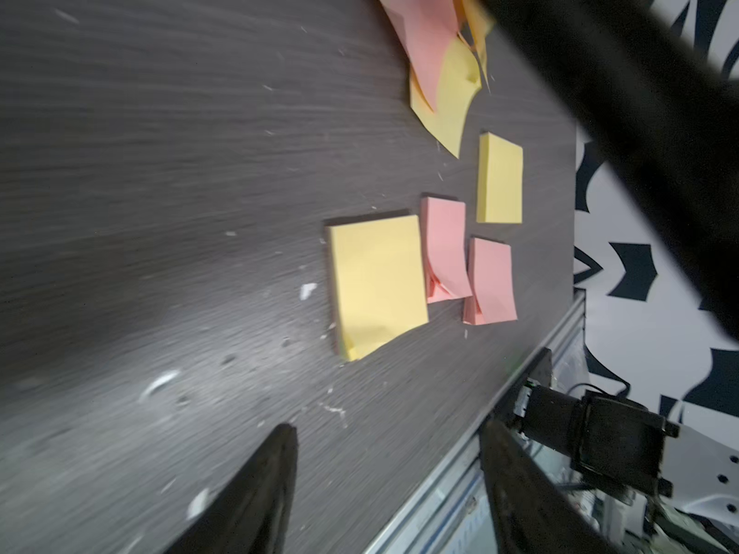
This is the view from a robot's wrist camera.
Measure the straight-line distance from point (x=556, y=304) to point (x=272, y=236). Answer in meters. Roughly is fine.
I'd say 0.49 m.
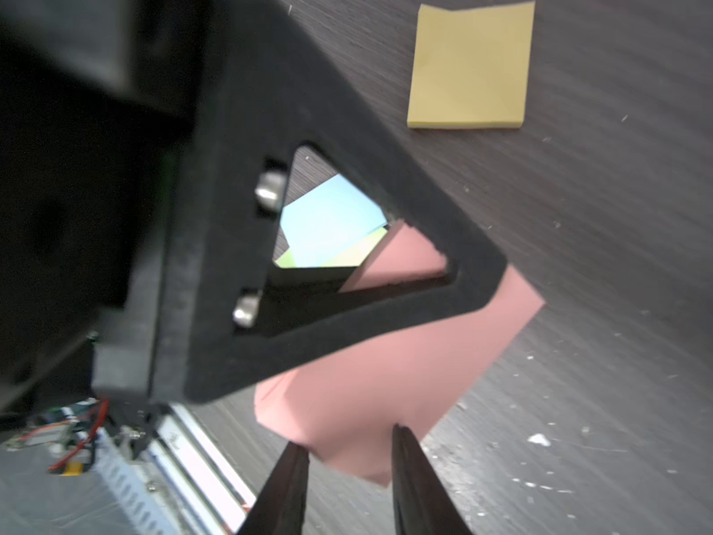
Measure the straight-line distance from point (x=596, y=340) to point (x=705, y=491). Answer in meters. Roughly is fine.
I'd say 0.09 m.
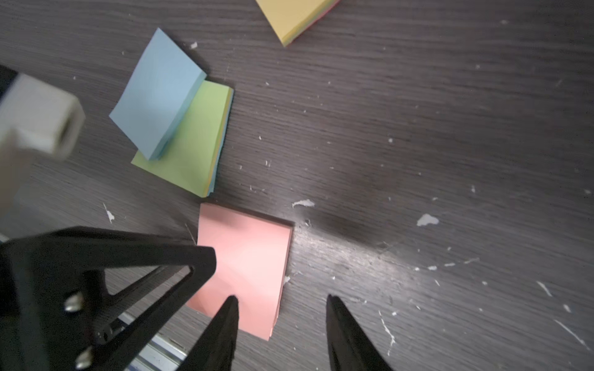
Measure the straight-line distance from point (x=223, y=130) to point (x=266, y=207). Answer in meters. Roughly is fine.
I'd say 0.06 m.
